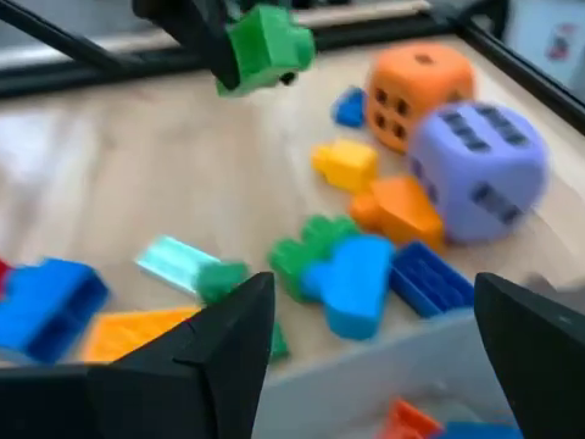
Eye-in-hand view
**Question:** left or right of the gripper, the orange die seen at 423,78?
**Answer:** right

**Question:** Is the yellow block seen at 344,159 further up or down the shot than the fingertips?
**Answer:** up

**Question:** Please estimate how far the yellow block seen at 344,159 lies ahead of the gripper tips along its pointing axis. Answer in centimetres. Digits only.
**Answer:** 24.3

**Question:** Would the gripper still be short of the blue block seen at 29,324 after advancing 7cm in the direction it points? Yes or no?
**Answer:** yes

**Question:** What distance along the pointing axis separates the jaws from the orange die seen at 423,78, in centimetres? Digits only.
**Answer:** 26.6

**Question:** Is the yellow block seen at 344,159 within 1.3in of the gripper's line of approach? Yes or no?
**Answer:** yes

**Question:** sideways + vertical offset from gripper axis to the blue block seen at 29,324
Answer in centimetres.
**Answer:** 19.8 to the left / 8.6 down

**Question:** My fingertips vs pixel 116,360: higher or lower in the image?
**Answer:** higher

